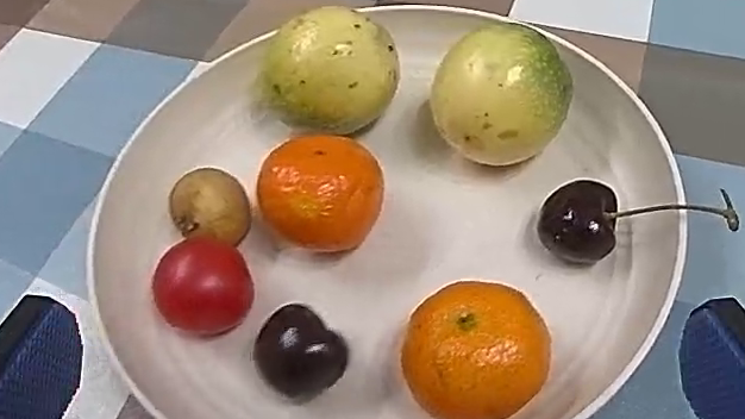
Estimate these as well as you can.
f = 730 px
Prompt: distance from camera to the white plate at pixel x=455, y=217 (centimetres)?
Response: 31.3 cm

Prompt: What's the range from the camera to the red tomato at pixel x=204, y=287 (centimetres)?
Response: 26.7 cm

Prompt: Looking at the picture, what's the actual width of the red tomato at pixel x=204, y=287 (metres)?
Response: 0.040 m

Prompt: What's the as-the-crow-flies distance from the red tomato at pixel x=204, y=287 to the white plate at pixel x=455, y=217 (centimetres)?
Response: 11.2 cm

